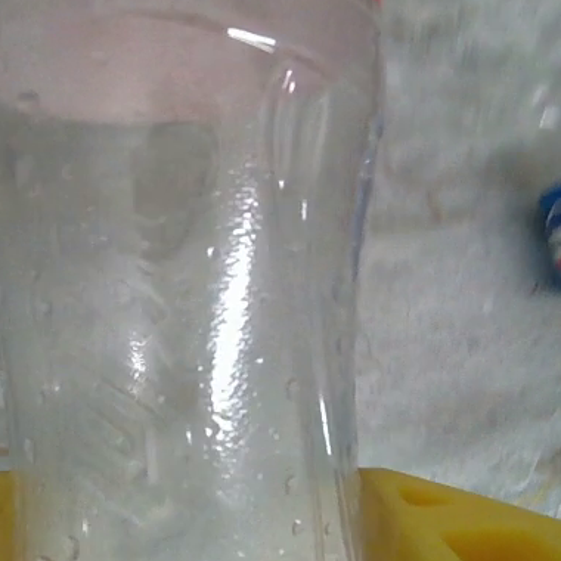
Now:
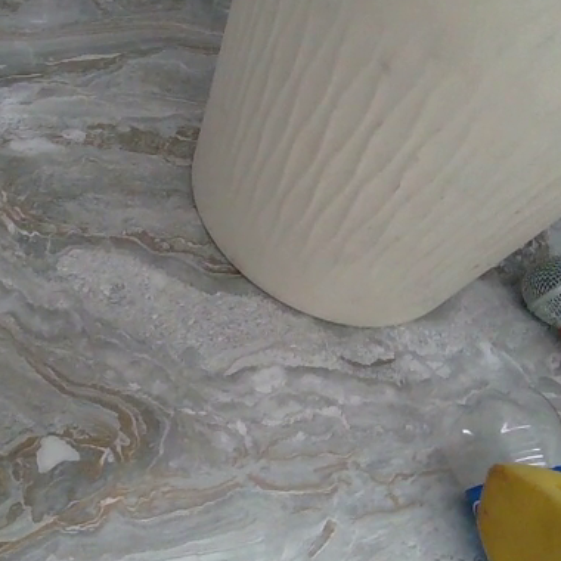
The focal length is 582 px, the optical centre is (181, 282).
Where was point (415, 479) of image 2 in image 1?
[468, 183]
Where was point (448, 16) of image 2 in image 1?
out of view
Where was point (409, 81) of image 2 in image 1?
out of view
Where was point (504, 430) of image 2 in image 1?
out of view
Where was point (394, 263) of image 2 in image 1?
out of view
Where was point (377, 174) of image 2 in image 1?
out of view
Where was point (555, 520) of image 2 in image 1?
on the gripper
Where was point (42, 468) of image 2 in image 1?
out of view
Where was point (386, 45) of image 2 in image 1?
out of view
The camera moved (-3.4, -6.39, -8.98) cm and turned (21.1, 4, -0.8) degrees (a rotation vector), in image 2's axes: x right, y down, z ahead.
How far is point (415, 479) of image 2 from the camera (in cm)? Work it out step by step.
Same point in image 1: (468, 183)
Lens distortion: small
With the camera's turn undone = (468, 183) rotated by (-21.1, -4, 0.8) degrees = (420, 403)
Parallax in y = 403 - 479 = -76 px
Pixels from centre = 403 - 282 = 121 px
Depth = (focal length * move down - pixels from centre * move ahead) / parallax = (582 * (-6.39) - 121 * (-8.98)) / (-76) = (-3718.98 - (-1086.58)) / (-76) = -2632.4 / (-76) = 34.6 cm
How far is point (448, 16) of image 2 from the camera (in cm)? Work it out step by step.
Same point in image 1: out of view, so can't triangulate
Estimated depth: about 20.5 cm
